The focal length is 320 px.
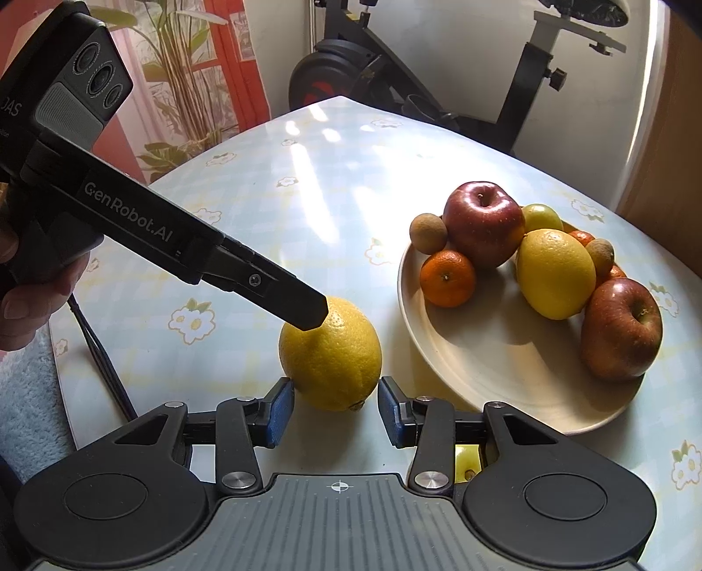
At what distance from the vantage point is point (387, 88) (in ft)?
2.575

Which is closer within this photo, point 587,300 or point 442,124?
point 587,300

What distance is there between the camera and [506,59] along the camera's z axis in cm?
67.2

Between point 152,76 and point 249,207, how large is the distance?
1.875 feet

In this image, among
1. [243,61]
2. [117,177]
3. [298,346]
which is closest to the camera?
[117,177]

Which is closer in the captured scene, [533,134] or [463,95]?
[533,134]

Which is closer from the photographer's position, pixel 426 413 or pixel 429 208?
pixel 426 413

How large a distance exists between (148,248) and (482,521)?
0.374 ft

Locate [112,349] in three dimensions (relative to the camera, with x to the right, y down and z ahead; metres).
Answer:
(-0.197, 0.037, 0.237)

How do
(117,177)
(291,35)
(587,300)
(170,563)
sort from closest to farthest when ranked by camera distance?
(170,563)
(117,177)
(587,300)
(291,35)

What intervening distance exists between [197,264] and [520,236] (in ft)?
0.662

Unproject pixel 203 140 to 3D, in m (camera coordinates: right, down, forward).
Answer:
(-0.348, -0.434, 0.722)

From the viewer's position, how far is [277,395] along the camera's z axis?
116mm

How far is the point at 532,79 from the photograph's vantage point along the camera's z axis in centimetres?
48.3

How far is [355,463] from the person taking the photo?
170 millimetres

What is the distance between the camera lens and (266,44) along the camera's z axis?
3.016ft

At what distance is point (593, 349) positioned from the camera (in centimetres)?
15.5

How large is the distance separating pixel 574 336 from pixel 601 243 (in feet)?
0.231

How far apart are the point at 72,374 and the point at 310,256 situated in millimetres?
250

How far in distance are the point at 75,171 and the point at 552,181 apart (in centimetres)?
45.3

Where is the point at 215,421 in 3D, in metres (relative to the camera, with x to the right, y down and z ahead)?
(-0.035, 0.033, 0.086)

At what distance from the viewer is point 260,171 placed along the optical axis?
379mm

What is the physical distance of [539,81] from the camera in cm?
47.6
